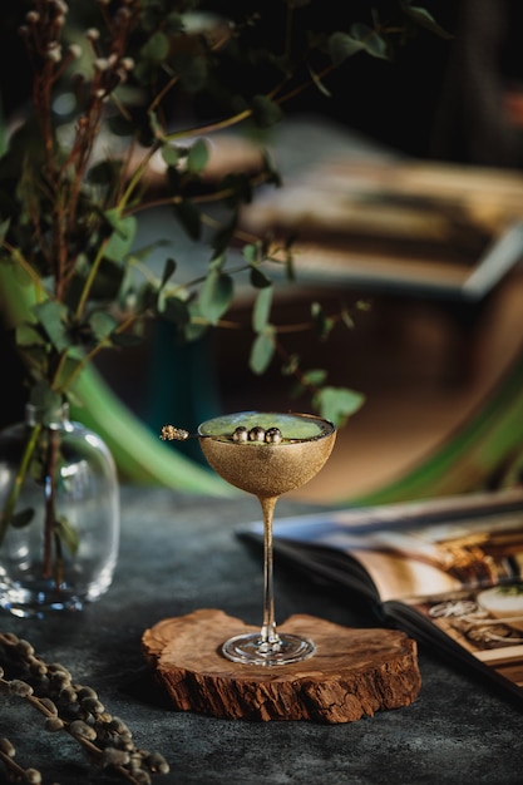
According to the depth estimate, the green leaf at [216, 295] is 1.5 metres from the camera.
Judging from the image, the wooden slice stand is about 0.2 metres long.
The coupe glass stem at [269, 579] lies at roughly 1.4 metres from the camera.
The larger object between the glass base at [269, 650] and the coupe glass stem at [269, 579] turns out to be the coupe glass stem.
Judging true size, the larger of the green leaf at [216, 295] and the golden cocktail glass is the golden cocktail glass.
